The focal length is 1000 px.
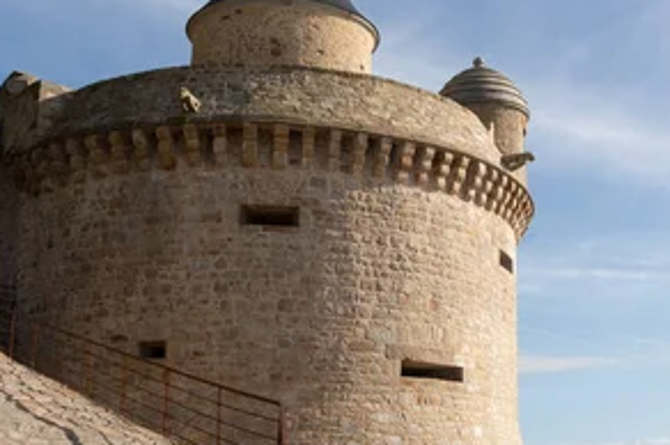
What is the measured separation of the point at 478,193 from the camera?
14689 millimetres

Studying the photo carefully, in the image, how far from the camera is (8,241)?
16.7 m

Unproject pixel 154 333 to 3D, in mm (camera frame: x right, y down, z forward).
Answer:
(-2335, 1466, 13411)

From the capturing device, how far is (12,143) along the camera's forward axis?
16041 millimetres

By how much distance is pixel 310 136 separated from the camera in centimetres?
1358

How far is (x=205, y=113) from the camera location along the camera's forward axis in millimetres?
13694

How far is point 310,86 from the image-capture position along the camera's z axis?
13856 mm

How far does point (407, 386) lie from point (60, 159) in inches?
233

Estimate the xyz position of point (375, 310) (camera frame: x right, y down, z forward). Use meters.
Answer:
(0.54, 1.17, 13.28)

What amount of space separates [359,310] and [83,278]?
12.8ft

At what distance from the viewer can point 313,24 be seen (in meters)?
16.5

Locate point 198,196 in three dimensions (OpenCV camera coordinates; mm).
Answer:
(-1805, -344, 13754)

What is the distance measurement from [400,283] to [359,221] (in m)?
1.01

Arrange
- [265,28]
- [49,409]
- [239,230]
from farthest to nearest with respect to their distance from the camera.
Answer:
[265,28] > [239,230] > [49,409]

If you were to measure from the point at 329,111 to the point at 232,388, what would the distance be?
4002 millimetres

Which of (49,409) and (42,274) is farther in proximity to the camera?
(42,274)

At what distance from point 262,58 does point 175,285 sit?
4.65 m

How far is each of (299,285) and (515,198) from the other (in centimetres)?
417

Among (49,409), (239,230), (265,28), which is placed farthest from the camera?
(265,28)

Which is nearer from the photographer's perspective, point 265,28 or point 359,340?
point 359,340

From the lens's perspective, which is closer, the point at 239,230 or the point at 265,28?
the point at 239,230

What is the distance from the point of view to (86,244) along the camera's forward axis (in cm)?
1437

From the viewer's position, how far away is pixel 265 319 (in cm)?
1313
